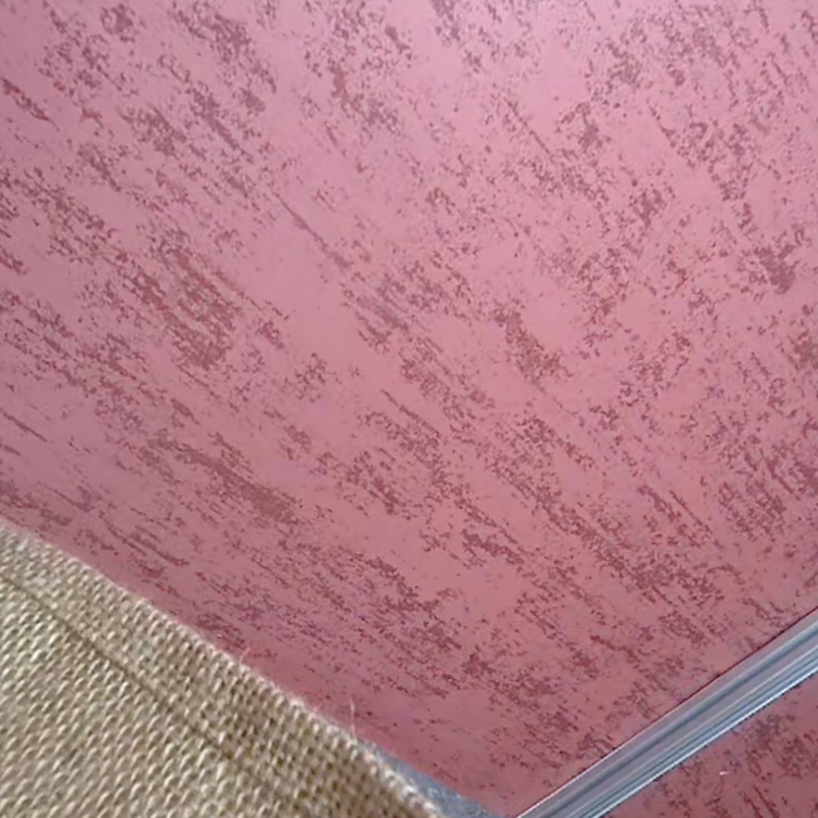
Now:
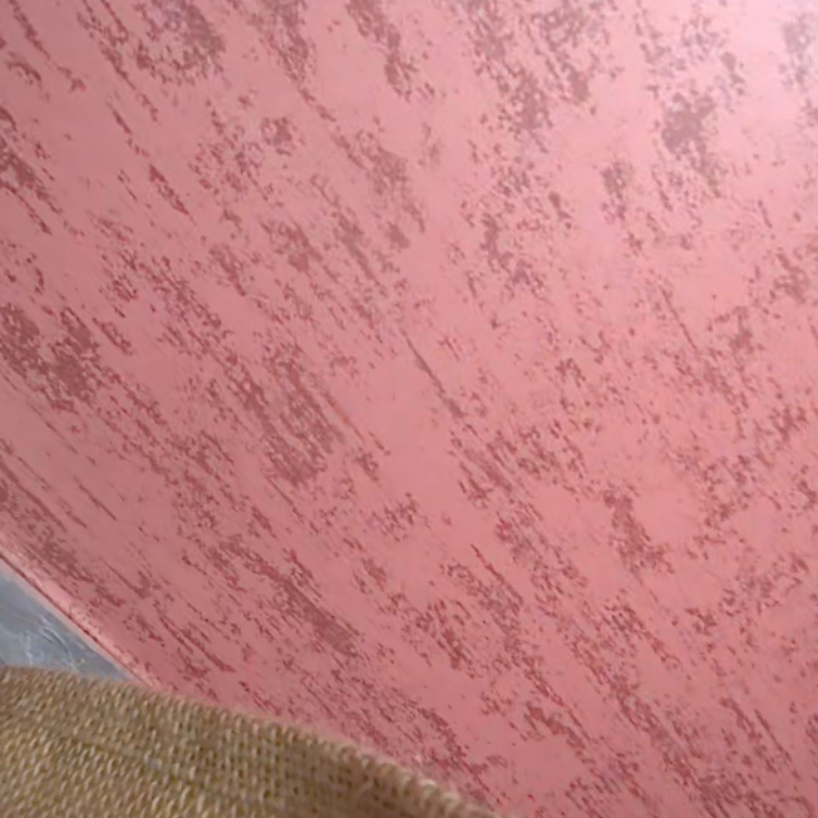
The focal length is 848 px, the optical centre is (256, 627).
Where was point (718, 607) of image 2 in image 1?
[618, 400]
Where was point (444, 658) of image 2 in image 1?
[379, 506]
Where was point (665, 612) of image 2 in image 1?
[571, 416]
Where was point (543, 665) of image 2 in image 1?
[471, 492]
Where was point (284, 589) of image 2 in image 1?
[217, 472]
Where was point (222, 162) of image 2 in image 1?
[71, 61]
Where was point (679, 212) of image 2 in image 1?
[508, 22]
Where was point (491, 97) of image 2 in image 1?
out of view
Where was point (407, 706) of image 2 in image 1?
[354, 560]
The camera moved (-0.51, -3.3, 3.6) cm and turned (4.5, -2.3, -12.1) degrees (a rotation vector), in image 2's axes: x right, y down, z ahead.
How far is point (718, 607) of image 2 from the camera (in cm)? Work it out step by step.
Same point in image 1: (618, 400)
Lens distortion: small, but non-square pixels can throw off triangulation
Depth by eye ≈ 57.3 cm
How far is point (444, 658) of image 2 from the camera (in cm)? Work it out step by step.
Same point in image 1: (379, 506)
Lens distortion: small, but non-square pixels can throw off triangulation
Depth by eye ≈ 60.7 cm
